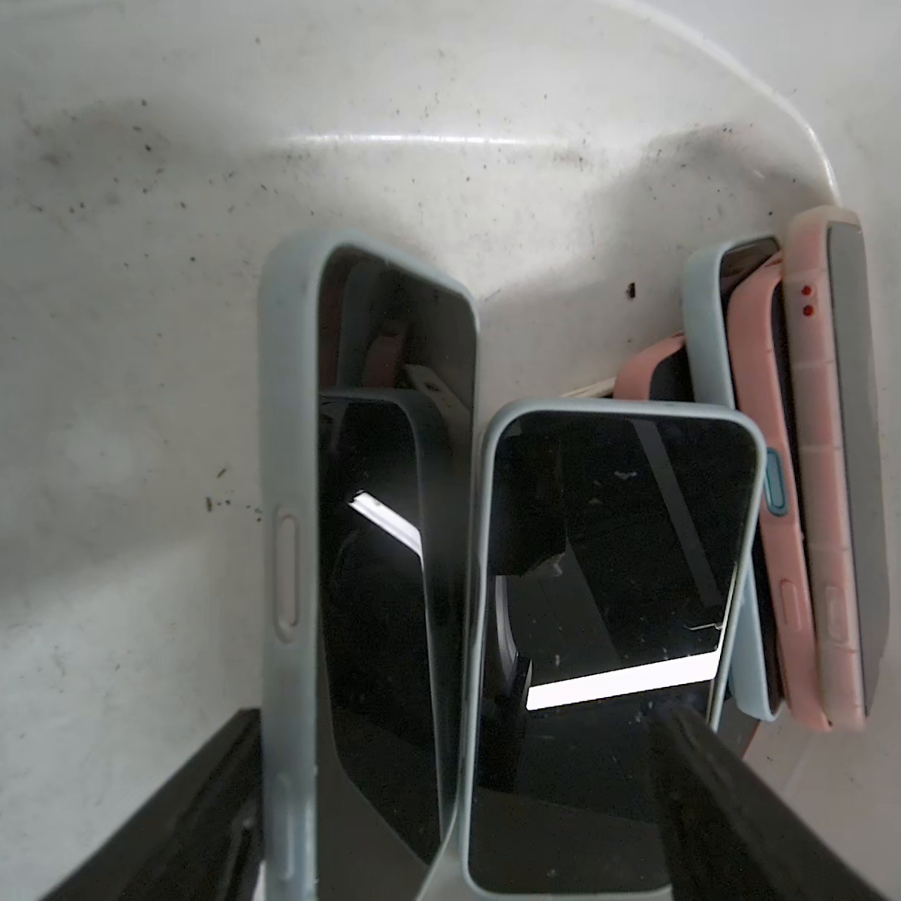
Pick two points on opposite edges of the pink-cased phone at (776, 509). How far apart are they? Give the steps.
Real size ≈ 14.2 cm
Edges: (751, 274), (799, 722)
Apparent size = √((799 - 751)² + (722 - 274)²) = 451 px
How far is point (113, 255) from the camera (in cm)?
10.9
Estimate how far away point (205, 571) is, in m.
0.125
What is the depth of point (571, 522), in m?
0.135
